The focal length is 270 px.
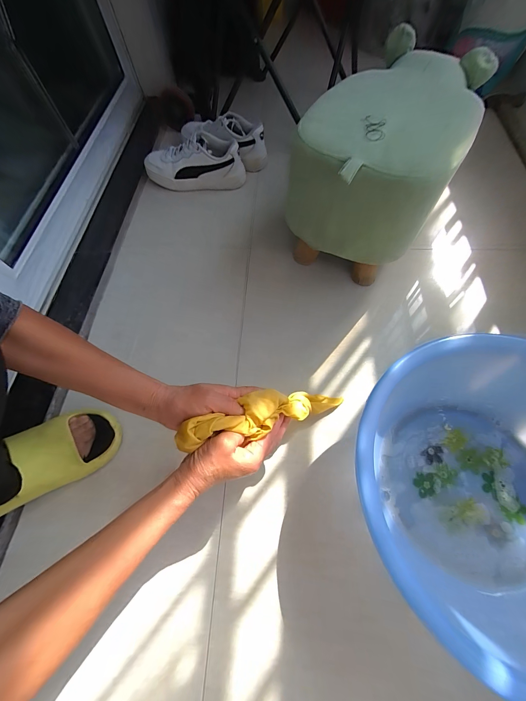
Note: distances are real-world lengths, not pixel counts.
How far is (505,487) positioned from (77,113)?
158.6 centimetres

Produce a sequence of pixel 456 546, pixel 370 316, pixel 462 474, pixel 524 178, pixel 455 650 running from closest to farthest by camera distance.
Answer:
pixel 455 650 → pixel 456 546 → pixel 462 474 → pixel 370 316 → pixel 524 178

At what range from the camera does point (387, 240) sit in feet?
1.462

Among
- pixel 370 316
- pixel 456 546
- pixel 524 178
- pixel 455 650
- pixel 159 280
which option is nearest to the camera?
pixel 455 650

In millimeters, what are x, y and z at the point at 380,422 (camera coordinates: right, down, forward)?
(189, 115, 441)

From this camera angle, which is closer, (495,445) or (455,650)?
(455,650)

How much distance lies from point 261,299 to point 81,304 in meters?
0.384

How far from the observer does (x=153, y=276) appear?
63.2cm

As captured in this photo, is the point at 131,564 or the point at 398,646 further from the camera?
the point at 398,646

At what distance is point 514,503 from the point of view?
39.4 cm

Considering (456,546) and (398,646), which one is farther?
(456,546)

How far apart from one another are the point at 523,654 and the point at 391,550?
14.8 centimetres

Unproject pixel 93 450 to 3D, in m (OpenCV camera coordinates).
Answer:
(-0.263, 0.156, 0.427)

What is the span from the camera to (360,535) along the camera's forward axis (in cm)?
37.7

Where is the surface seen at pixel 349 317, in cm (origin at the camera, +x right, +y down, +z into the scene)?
(17.1, -6.6, 54.6)

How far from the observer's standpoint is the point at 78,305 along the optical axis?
585mm

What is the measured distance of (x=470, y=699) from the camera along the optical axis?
308mm

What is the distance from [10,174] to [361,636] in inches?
52.32

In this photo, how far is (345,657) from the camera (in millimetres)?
325

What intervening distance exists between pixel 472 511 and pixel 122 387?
50.6 centimetres

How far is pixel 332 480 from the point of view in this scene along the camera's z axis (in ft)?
1.383

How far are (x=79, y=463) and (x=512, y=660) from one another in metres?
0.545

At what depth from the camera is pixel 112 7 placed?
0.782 metres
